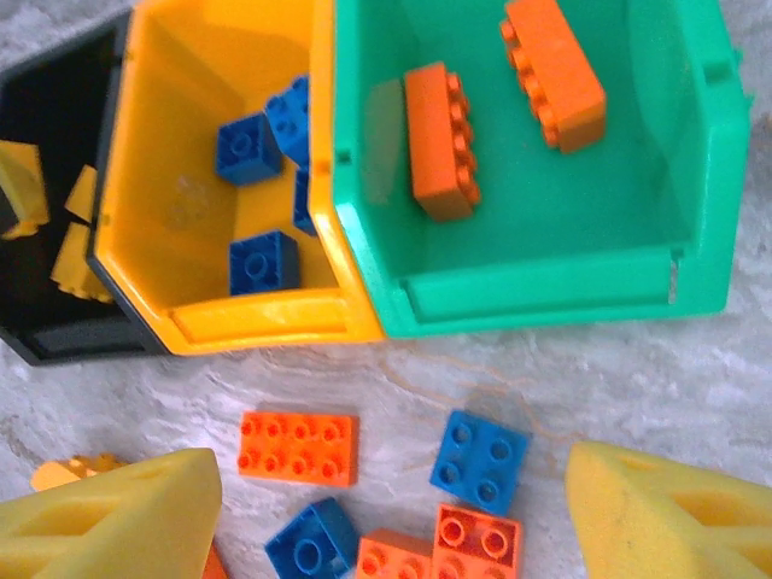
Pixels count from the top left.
will need to grip the orange square lego @ column 311, row 449, how wide is it
Measure in cm. Answer: 3.0 cm
Is the blue square lego @ column 480, row 455 small enough across to fit a 7 cm opening? Answer: yes
which one closer to camera, the blue square lego @ column 480, row 455 or the orange square lego @ column 311, row 449? Answer: the blue square lego
camera to the yellow-orange container @ column 208, row 60 distance pls
Measure in cm. Answer: 26.8 cm
